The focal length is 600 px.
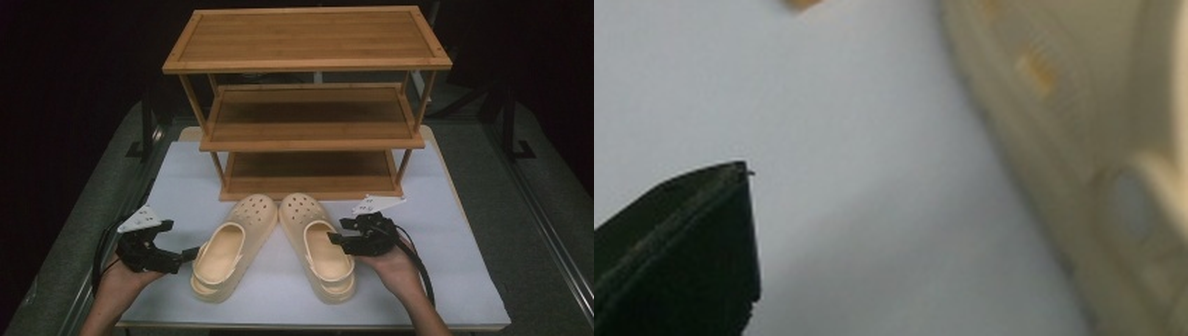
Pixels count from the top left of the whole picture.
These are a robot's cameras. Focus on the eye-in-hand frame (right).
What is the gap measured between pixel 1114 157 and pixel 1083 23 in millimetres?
37

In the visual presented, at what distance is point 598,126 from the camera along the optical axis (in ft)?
0.727

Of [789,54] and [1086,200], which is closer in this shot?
[1086,200]

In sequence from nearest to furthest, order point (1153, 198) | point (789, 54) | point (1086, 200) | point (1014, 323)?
point (1153, 198)
point (1086, 200)
point (1014, 323)
point (789, 54)

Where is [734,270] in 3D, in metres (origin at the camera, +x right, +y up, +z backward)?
(-0.020, -0.014, -0.085)

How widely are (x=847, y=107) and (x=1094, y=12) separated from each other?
98mm

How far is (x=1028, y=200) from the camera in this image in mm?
193

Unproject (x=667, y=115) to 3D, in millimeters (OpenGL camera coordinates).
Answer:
(-75, 18, -221)

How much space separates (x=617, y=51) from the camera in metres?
0.237

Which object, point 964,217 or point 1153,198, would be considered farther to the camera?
point 964,217

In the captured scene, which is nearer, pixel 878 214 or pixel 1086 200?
pixel 1086 200

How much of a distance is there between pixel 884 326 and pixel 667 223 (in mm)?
114

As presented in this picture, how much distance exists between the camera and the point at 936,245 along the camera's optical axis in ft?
0.621

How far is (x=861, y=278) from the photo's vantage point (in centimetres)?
18.7

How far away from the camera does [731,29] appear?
9.36 inches

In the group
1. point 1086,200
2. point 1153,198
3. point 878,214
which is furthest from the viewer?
point 878,214

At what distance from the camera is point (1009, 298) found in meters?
0.179

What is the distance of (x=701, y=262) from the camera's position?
0.078m

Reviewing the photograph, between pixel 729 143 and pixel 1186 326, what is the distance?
15.5cm

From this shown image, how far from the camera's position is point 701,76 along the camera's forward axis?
0.749ft

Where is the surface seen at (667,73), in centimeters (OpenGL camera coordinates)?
(-7.8, 3.4, -23.0)

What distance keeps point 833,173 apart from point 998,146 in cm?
5.5

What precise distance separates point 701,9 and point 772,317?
12.6 cm
